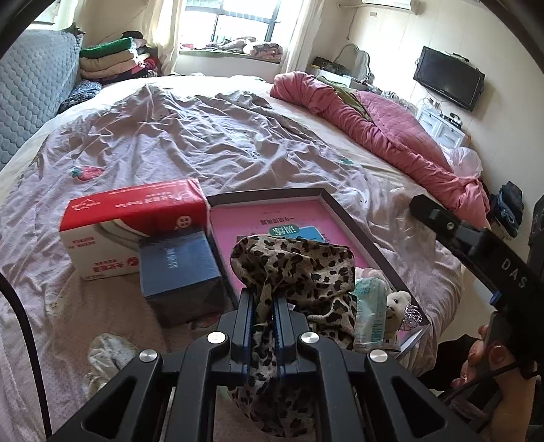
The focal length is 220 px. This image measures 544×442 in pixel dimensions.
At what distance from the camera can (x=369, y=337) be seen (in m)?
0.18

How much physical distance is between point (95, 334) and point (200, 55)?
9.988 ft

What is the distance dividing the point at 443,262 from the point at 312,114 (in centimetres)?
90.2

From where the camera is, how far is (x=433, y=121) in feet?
5.10

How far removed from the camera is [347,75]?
107.38 inches

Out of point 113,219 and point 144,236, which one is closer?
point 113,219

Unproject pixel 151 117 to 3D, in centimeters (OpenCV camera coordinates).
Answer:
(-35.4, -31.8, 54.3)

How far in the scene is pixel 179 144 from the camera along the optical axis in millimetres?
480

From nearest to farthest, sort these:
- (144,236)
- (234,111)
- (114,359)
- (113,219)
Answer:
(114,359) → (113,219) → (144,236) → (234,111)

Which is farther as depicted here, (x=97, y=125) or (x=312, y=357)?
(x=97, y=125)

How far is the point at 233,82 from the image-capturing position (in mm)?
1310

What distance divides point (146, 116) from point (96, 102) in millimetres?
579

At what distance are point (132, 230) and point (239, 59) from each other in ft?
10.04

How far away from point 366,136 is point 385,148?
0.351 feet

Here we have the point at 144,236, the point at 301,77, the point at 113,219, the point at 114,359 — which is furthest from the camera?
the point at 301,77

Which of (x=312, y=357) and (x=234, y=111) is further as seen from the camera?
(x=234, y=111)

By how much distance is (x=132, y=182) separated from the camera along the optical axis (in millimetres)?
342

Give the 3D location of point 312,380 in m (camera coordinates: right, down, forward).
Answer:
(0.014, 0.054, 0.061)

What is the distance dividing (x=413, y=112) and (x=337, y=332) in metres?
2.68

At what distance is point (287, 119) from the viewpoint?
713mm

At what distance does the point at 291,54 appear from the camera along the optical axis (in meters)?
2.41

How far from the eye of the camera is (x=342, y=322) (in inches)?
3.86

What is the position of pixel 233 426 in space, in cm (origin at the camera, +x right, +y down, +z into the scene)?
(-3.3, 18.0, 13.1)
